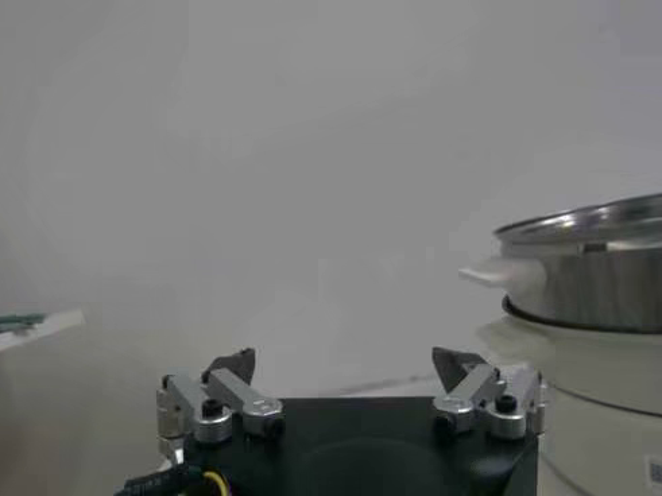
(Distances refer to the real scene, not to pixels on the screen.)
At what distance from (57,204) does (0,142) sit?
0.13 m

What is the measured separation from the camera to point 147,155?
0.68 meters

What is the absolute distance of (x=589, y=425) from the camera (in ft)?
1.08

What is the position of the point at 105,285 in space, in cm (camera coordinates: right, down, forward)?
(-35.8, 5.9, 69.3)

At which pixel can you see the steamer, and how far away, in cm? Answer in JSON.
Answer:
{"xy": [642, 255], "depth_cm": 27.8}

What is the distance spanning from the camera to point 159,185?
2.231ft

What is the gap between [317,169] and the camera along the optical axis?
671mm

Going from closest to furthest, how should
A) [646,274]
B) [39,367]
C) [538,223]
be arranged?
[646,274] → [538,223] → [39,367]

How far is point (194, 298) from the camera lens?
0.69m

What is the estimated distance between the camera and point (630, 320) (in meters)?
0.29

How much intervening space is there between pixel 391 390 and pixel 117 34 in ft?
2.25

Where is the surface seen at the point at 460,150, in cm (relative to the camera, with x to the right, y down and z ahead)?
(19.2, -14.5, 66.2)

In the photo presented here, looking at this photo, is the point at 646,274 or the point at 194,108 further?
the point at 194,108

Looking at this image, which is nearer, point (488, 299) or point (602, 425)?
point (602, 425)

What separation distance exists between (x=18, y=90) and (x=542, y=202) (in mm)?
823

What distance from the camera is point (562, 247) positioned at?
1.042ft

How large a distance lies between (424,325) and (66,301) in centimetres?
56.8

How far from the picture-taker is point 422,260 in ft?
2.21
